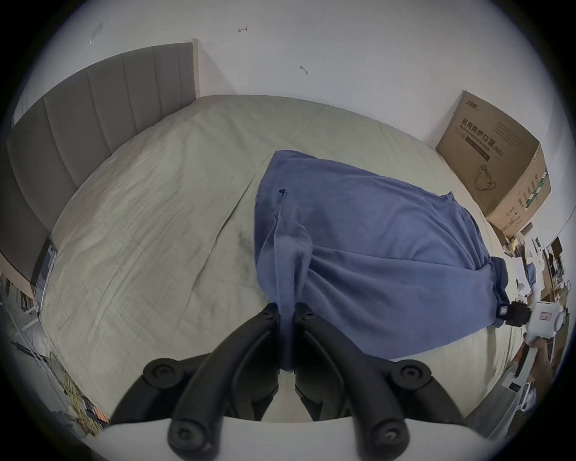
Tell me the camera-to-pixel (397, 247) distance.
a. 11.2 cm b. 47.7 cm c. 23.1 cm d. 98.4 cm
c
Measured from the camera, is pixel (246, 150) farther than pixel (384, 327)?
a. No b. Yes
b
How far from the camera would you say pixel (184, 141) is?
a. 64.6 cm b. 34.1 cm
b
